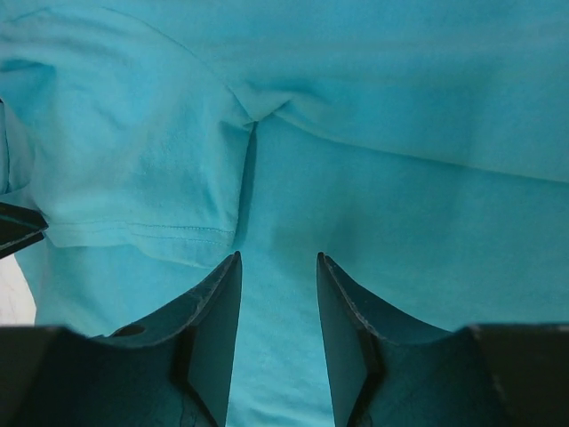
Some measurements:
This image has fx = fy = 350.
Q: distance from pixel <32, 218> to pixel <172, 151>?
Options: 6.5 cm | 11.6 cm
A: 11.6 cm
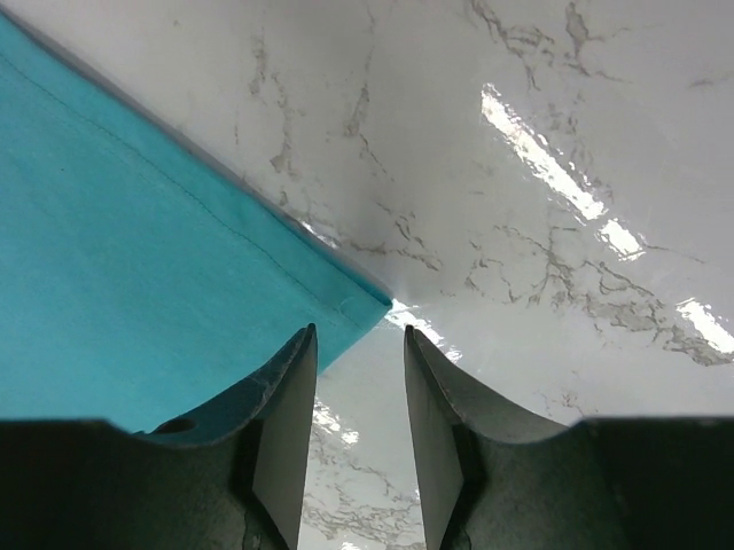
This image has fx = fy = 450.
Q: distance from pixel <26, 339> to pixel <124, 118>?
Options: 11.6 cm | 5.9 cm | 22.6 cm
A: 11.6 cm
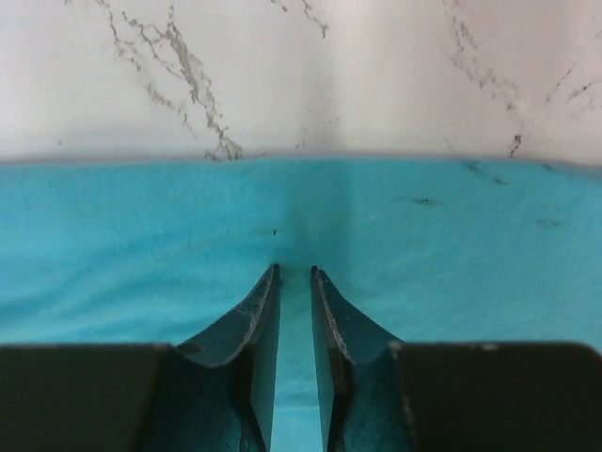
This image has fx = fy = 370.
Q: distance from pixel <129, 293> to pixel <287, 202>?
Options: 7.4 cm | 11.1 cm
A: 7.4 cm
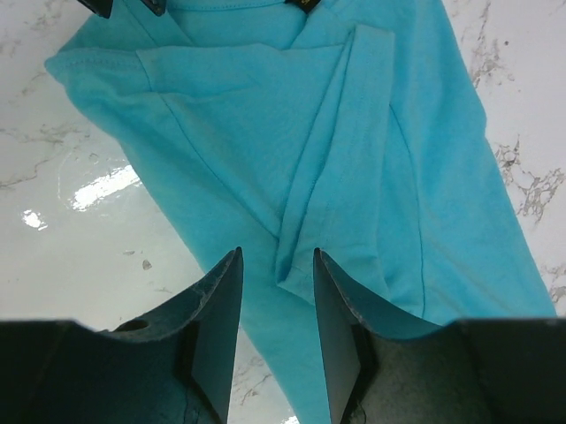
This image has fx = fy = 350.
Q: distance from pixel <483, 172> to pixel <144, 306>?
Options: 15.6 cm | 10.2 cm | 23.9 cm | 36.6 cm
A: 23.9 cm
